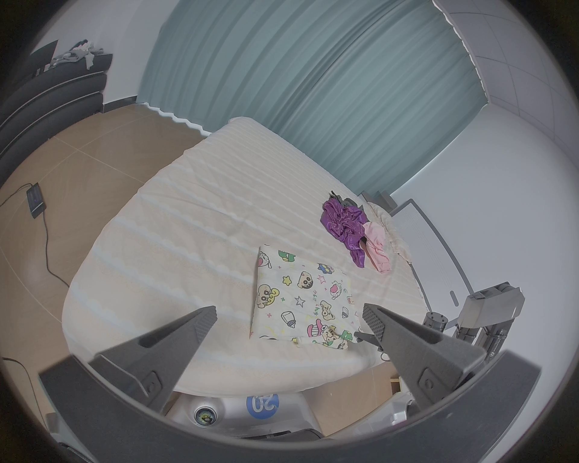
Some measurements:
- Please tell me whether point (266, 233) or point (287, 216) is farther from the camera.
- point (287, 216)
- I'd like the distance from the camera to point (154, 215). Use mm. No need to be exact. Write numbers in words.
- two hundred fifty-four millimetres
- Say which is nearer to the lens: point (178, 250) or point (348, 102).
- point (178, 250)
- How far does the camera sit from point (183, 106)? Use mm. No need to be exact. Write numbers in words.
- one thousand one hundred twenty-one millimetres
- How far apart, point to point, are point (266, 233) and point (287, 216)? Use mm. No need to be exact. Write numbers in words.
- one hundred thirty-four millimetres
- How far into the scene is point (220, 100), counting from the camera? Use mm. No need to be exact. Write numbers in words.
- one thousand one hundred thirty-three millimetres
